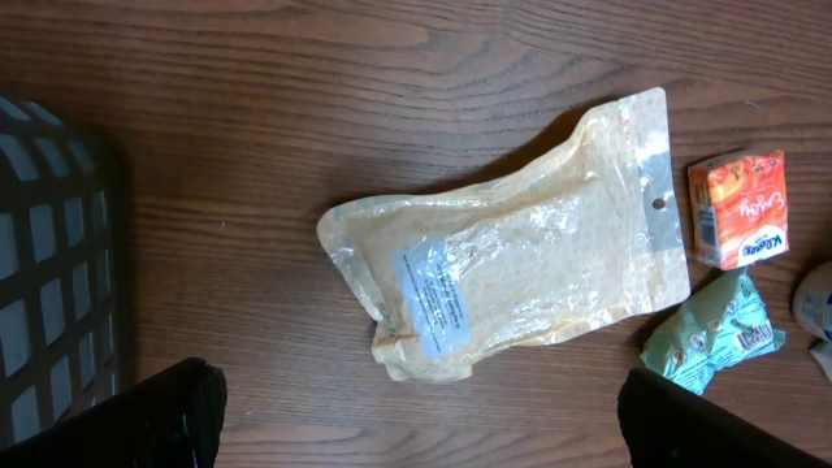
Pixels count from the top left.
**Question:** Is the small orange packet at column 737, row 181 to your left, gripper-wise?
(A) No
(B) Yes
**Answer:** (A)

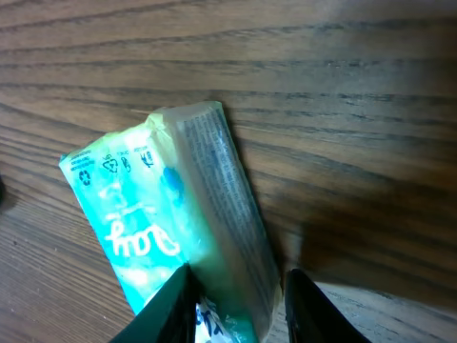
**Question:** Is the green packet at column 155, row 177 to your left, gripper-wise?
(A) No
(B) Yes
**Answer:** (B)

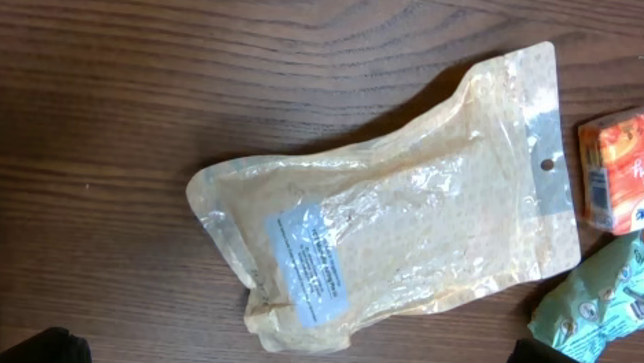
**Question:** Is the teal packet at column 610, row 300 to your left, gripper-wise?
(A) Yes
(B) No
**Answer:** (B)

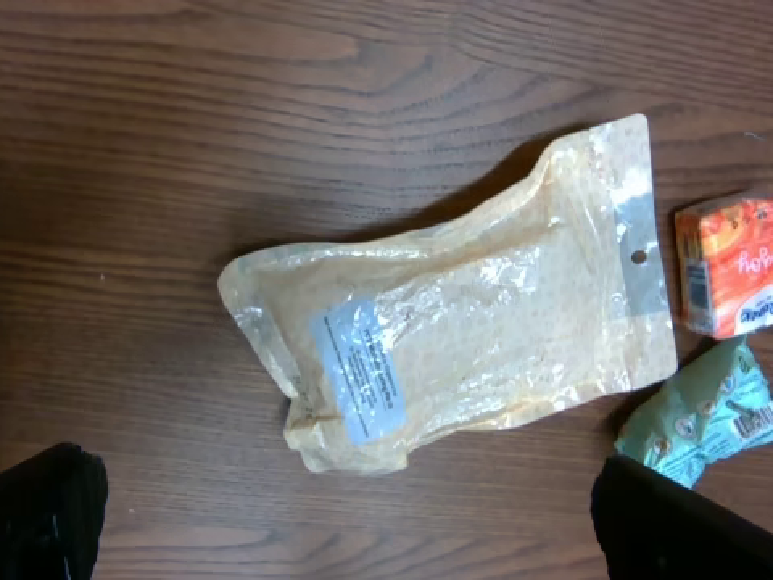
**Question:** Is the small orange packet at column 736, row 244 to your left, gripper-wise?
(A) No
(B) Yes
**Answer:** (A)

